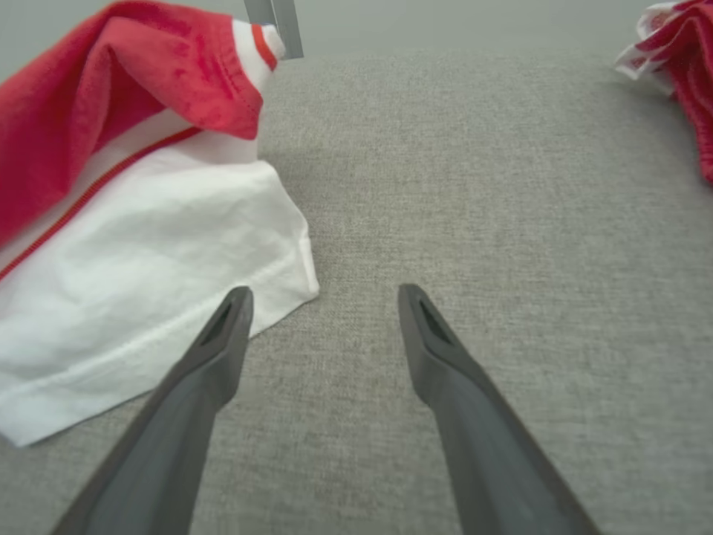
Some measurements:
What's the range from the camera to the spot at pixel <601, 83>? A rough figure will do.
0.21 m
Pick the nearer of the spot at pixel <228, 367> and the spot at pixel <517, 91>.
the spot at pixel <228, 367>
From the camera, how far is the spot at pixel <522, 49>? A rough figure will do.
0.25 m
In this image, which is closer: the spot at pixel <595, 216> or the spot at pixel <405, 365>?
the spot at pixel <405, 365>
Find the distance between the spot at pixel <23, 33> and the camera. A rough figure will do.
0.55 m
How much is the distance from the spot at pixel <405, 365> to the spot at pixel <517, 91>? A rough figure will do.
0.17 m
